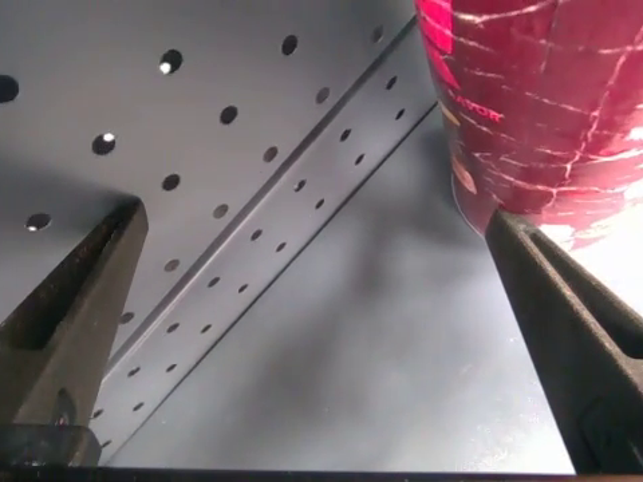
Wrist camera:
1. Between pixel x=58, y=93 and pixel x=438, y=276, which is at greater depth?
pixel x=438, y=276
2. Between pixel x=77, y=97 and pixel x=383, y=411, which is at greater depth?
pixel x=383, y=411
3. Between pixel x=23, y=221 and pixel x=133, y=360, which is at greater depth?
pixel x=133, y=360
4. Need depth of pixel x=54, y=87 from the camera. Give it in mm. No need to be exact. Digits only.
78
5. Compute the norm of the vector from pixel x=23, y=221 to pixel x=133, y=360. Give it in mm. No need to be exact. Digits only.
84
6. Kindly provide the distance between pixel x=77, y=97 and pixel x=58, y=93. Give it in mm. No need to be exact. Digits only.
4
